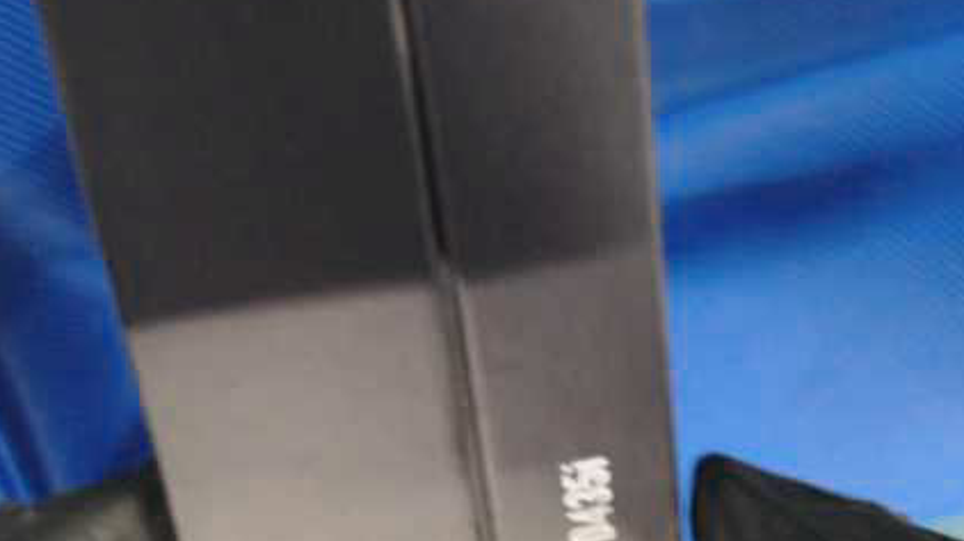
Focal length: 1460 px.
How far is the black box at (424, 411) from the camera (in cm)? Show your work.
Real size ≈ 4.9 cm
Edge pixels: (153, 433), (668, 393)
Size in the image = √((668 − 153)² + (433 − 393)²) = 517 px
Depth = focal length × real size / size in the image = 1460 × 4.9 / 517 = 13.8 cm
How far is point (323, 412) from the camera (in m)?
0.138
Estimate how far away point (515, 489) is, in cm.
14.4
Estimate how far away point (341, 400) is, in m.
0.137
